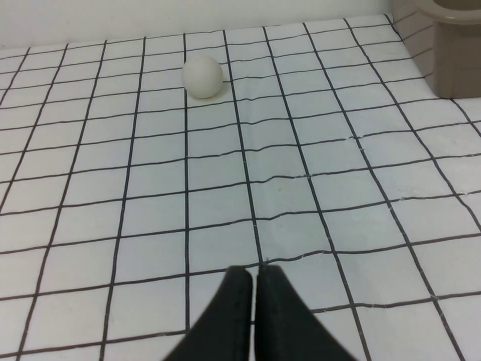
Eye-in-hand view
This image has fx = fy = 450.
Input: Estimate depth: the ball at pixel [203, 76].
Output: Estimated at 42.3 centimeters.
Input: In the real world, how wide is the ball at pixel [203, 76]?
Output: It's about 3.9 centimeters across.
